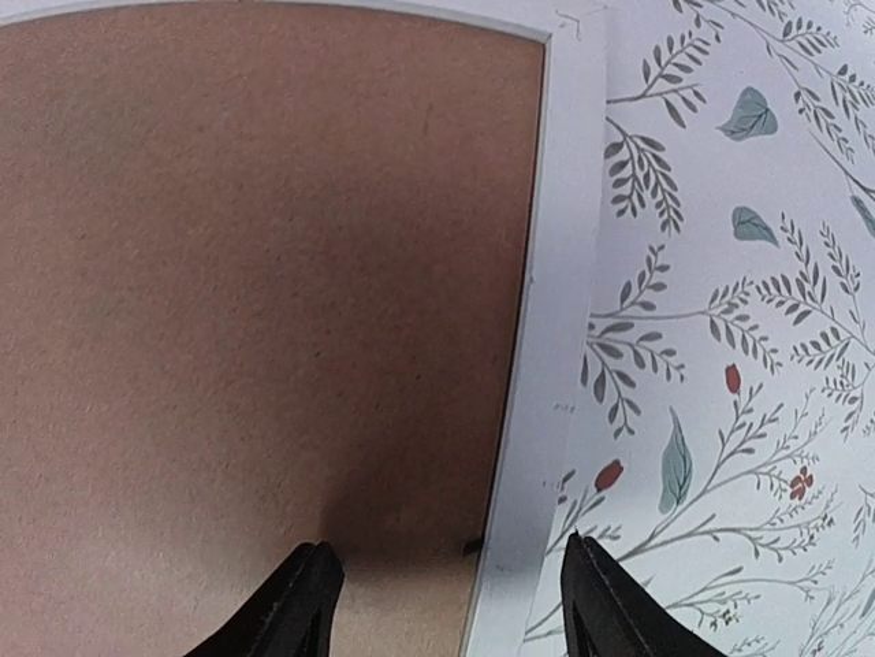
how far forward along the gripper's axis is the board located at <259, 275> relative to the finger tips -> approximately 3.2cm
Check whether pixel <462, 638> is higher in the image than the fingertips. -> nope
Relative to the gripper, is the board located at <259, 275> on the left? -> yep
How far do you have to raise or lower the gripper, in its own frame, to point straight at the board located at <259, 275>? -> up 5.5cm
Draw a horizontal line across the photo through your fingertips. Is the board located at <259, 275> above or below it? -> above
